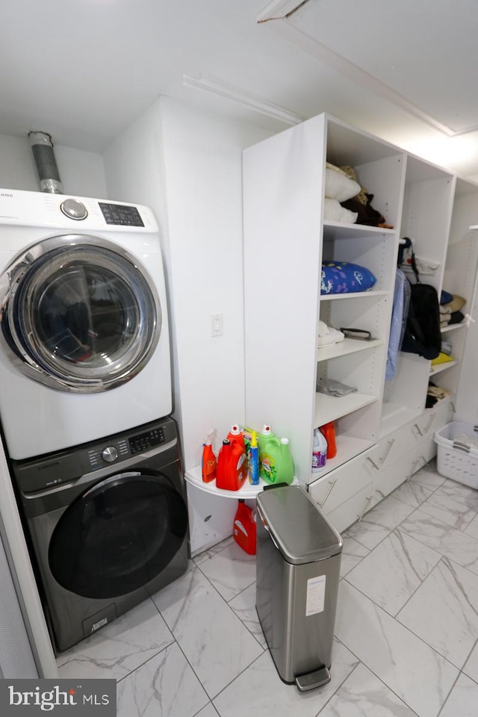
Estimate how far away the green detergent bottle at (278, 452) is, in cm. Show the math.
Edges: (268, 425), (272, 485)
Actual size ≈ 29.2 cm
Size in pixels = √((272 - 268)² + (485 - 425)²) = 60 px
Focal length ≈ 320 px
Distance = focal length × actual size / size in pixels = 320 × 29.2 / 60 = 155.7 cm
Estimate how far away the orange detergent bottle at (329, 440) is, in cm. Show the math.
Edges: (325, 424), (334, 458)
Actual size ≈ 19.3 cm
Size in pixels = √((334 - 325)² + (458 - 424)²) = 35 px
Distance = focal length × actual size / size in pixels = 320 × 19.3 / 35 = 176.5 cm
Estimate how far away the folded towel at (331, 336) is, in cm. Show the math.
Edges: (320, 320), (320, 348)
Actual size ≈ 14.2 cm
Size in pixels = 348 - 320 = 28 px
Distance = focal length × actual size / size in pixels = 320 × 14.2 / 28 = 162.3 cm
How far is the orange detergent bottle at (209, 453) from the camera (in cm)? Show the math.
Edges: (209, 432), (209, 483)
Actual size ≈ 25.6 cm
Size in pixels = 483 - 432 = 51 px
Distance = focal length × actual size / size in pixels = 320 × 25.6 / 51 = 160.6 cm
